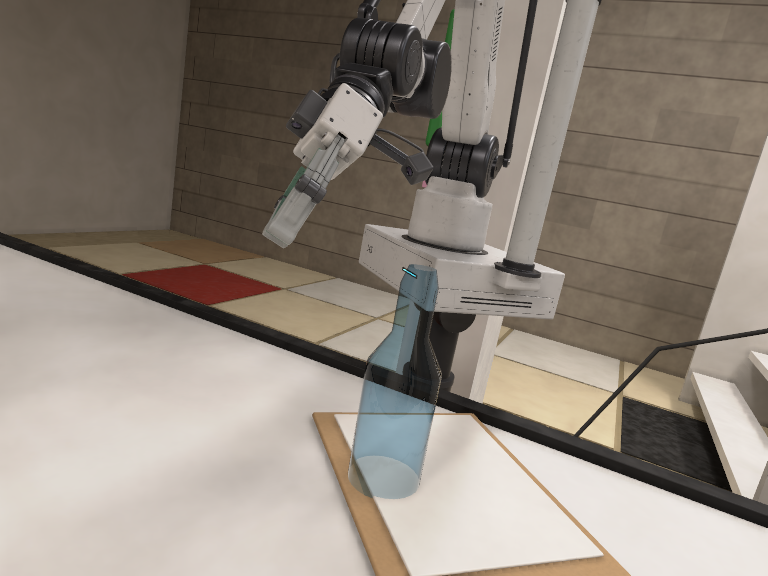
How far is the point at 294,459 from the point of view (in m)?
0.664

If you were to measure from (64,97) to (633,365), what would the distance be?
5.768 meters

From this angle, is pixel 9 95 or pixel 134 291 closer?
pixel 134 291

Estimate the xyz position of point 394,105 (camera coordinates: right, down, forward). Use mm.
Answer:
(13, -234, 664)

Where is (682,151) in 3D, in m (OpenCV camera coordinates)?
(2.358, -1.078, 4.101)

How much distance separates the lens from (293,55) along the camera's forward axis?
5.475 metres

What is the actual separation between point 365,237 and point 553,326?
12.533 ft

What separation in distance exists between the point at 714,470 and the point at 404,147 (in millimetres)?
3649

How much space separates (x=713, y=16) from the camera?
390.7 cm

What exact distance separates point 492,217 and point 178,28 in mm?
5396

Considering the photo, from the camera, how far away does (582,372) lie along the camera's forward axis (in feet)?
12.964

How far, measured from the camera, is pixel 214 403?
0.766 m

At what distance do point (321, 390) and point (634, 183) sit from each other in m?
4.160

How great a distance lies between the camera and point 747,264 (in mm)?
3451

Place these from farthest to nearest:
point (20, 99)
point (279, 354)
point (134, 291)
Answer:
1. point (20, 99)
2. point (134, 291)
3. point (279, 354)

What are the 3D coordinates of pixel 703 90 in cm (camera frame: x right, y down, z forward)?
(245.7, -151.9, 399.2)

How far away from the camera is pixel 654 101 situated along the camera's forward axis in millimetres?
4139

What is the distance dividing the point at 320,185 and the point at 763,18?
4730mm

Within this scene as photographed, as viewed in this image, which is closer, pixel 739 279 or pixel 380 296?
pixel 739 279

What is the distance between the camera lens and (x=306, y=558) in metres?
0.506

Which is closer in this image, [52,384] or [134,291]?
[52,384]

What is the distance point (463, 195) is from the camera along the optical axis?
1.047 m

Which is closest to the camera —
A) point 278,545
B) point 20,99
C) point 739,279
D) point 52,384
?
point 278,545
